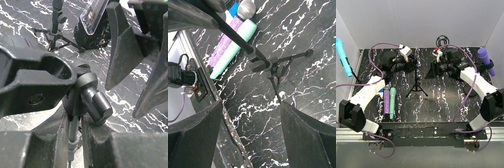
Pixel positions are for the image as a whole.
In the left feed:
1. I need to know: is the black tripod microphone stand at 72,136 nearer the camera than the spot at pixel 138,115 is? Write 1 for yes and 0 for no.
1
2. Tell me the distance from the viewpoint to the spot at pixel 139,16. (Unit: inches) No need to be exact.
8 in
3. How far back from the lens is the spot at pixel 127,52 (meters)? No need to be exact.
0.22 m
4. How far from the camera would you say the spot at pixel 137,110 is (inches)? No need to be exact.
7 in
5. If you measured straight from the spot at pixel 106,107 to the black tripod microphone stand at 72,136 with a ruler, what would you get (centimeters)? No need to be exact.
6 cm
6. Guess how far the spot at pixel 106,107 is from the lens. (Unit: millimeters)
77 mm
